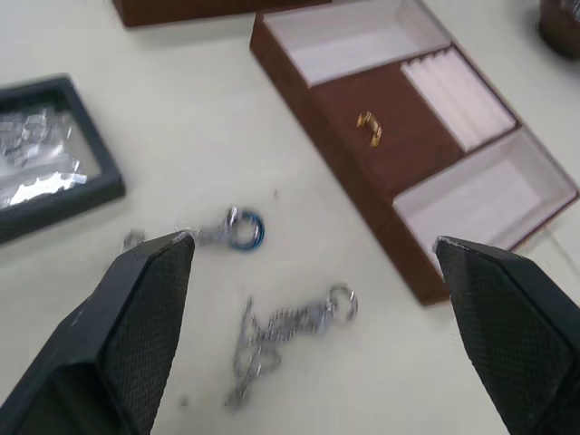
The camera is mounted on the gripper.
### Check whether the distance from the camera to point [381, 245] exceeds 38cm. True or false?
False.

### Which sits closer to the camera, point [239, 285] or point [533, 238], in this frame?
That would be point [239, 285].

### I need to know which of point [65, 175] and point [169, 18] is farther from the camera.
My answer is point [169, 18].

